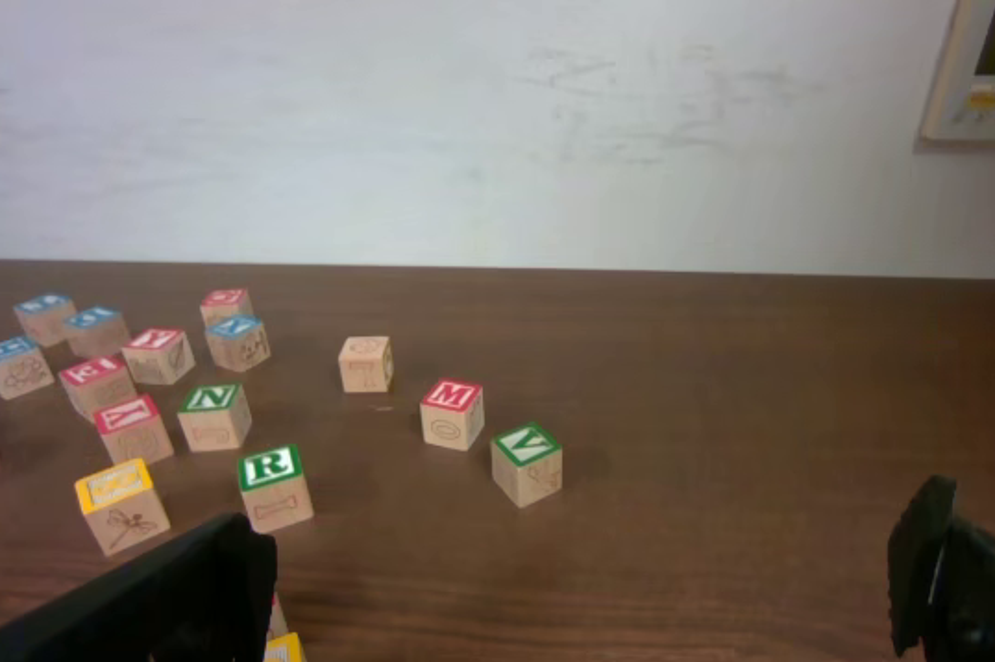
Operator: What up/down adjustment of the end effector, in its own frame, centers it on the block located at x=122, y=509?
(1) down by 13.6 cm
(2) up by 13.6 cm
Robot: 1
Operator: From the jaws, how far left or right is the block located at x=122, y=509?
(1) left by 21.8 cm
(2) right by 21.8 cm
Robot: 1
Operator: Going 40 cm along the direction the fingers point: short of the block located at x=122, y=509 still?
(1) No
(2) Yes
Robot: 1
